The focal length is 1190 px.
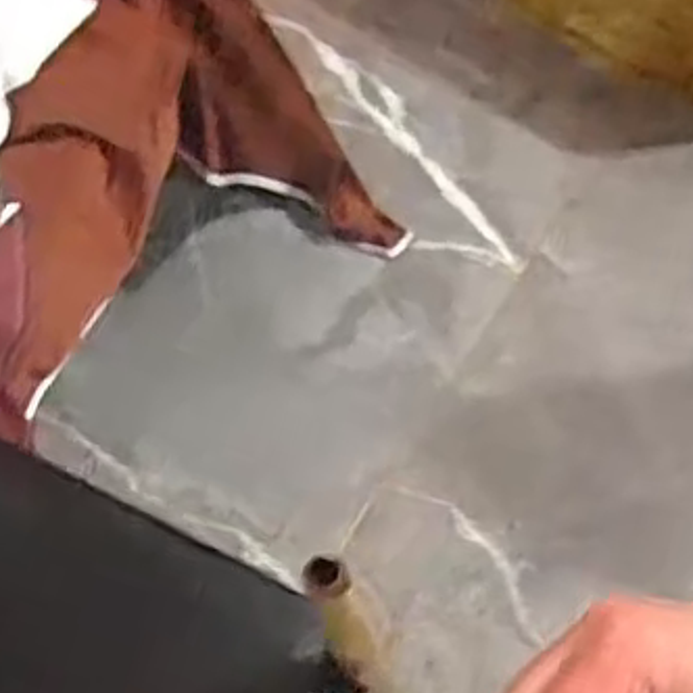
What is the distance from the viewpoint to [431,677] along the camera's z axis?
1.35 metres

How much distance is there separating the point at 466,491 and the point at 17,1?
0.78 metres

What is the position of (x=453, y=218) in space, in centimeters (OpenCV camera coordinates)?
(15.0, -17.8, 168.3)

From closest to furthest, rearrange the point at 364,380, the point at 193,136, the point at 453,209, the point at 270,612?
1. the point at 270,612
2. the point at 193,136
3. the point at 364,380
4. the point at 453,209

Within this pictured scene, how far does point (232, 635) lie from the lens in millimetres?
964

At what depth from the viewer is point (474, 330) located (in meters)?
1.56

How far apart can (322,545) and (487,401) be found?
0.945 ft

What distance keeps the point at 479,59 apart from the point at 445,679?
0.97 m

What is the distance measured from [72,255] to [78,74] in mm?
178

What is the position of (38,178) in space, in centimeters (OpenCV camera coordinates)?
(-29.6, -16.0, 115.2)

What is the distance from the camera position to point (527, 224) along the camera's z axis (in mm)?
1663

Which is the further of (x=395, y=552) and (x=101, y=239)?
(x=395, y=552)

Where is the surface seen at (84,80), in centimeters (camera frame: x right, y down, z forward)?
(-25.9, -26.2, 119.4)

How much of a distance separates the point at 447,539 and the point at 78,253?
1.819 ft

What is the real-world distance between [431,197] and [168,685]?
2.979 feet

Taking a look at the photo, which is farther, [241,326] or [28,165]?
[241,326]

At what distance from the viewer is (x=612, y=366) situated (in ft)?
5.12

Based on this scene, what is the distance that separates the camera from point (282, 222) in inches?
65.07

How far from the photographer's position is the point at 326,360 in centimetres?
154.0

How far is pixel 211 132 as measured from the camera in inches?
55.12

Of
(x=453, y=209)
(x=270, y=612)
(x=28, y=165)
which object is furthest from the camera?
(x=453, y=209)

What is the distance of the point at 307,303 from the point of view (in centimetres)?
168.3

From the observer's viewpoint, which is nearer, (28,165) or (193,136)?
(28,165)
